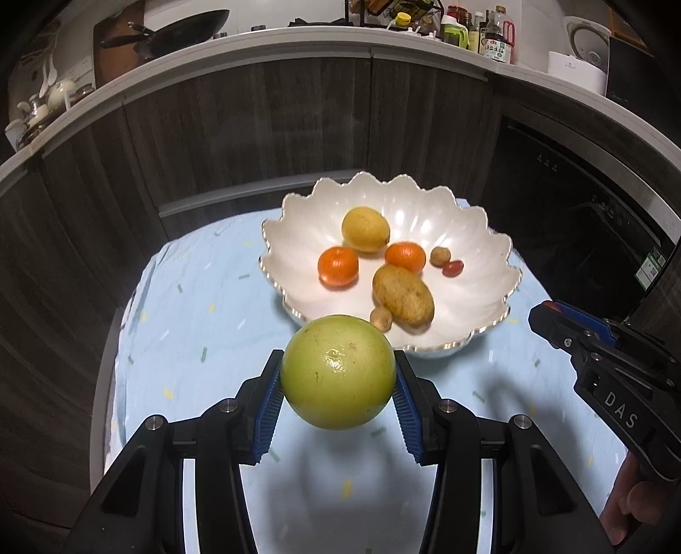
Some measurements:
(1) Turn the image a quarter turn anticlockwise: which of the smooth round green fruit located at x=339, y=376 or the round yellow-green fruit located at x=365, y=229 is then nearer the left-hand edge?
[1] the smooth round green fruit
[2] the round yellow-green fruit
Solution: 2
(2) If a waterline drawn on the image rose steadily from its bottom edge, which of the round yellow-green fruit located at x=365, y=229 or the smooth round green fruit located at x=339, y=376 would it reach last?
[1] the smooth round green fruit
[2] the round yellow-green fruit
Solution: 2
